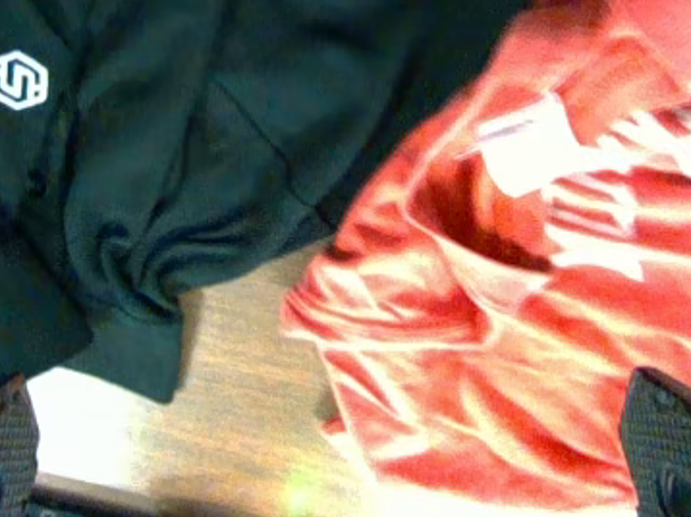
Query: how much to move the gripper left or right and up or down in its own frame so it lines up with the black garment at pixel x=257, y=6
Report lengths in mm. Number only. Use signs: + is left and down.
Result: +28, -29
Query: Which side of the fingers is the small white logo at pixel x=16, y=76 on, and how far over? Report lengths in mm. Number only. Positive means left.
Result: +123
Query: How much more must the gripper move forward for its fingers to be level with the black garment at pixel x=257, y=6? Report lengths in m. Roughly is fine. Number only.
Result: 0.16
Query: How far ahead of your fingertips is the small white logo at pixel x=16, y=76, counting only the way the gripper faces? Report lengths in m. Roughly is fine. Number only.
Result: 0.16
